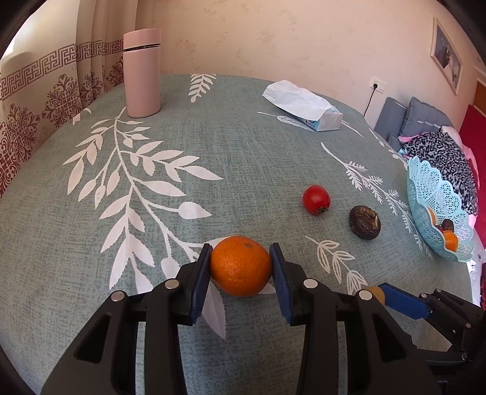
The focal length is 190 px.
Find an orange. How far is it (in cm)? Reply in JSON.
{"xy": [240, 266], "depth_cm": 9.6}
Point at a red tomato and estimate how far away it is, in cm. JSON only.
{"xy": [316, 199], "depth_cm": 16.7}
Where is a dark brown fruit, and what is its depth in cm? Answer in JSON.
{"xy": [365, 224], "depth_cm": 15.8}
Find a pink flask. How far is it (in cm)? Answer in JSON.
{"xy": [147, 97], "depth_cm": 25.4}
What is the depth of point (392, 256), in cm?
15.5
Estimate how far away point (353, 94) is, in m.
0.995
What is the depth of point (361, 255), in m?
0.152
